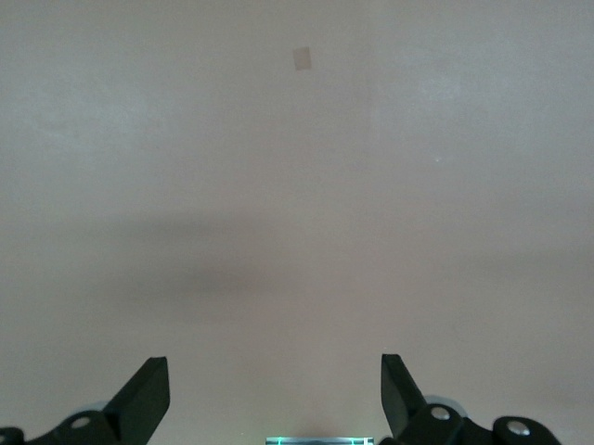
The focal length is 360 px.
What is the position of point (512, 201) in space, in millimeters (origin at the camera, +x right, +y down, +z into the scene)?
(321, -38, 539)

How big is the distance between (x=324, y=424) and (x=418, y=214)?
1.335 ft

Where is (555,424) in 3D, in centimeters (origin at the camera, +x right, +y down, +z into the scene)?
(44.2, 34.2, 61.8)

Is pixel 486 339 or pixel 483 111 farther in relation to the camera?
pixel 486 339

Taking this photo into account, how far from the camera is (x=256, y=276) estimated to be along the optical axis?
1.920 ft

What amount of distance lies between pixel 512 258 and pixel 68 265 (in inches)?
28.39

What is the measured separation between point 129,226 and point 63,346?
26.1 centimetres

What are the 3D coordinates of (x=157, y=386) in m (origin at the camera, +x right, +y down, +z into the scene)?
(-0.055, 0.062, 0.138)

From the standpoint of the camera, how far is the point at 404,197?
1.791ft

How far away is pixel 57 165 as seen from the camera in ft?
1.840

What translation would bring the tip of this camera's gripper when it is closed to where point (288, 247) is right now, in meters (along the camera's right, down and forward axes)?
(-0.008, -0.030, 0.408)

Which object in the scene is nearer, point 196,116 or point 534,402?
point 196,116

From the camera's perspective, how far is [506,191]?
537mm

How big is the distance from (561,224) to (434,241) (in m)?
0.191

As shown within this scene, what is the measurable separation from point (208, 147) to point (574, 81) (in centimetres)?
53.1

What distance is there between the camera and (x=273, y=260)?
578 mm

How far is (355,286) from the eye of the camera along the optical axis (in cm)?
58.0

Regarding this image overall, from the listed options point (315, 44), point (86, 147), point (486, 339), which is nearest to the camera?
point (315, 44)

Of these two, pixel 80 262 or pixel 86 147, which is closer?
pixel 86 147

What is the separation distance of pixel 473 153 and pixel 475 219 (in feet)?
0.327

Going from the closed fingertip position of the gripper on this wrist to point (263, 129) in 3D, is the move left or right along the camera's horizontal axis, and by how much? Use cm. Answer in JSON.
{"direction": "left", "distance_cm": 4.4}

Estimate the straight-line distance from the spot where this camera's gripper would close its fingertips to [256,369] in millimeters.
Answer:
499

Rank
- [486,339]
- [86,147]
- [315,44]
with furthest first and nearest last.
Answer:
[486,339] → [86,147] → [315,44]

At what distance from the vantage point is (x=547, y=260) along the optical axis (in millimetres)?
556

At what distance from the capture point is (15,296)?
2.010 ft

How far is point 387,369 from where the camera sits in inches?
5.48

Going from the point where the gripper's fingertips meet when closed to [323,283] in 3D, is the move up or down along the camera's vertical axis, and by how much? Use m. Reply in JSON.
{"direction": "down", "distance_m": 0.029}
